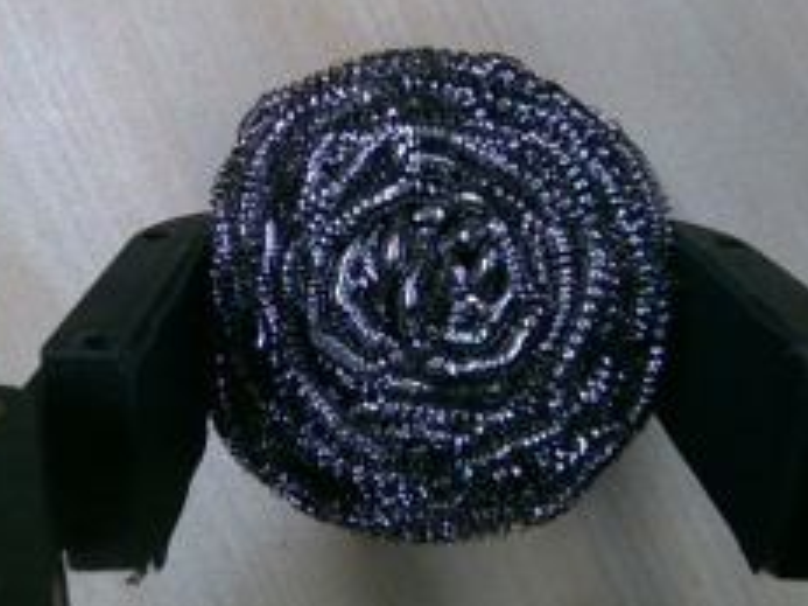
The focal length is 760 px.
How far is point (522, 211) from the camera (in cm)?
7.2
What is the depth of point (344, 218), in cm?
7.2
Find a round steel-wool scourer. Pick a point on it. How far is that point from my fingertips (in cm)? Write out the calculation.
Where the fingertips would meet: at (415, 254), depth ≈ 11.2 cm
Round steel-wool scourer: at (442, 229), depth ≈ 7.1 cm
Forward = object depth - fingertip depth = 7.1 - 11.2 = -4.1 cm
Right of the fingertips ≈ -0.1 cm
Down from the fingertips ≈ -0.5 cm
Straight-line distance = √(forward² + right² + down²) = √((-4.1)² + (-0.1)² + (-0.5)²) = 4.1 cm
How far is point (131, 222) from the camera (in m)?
0.124
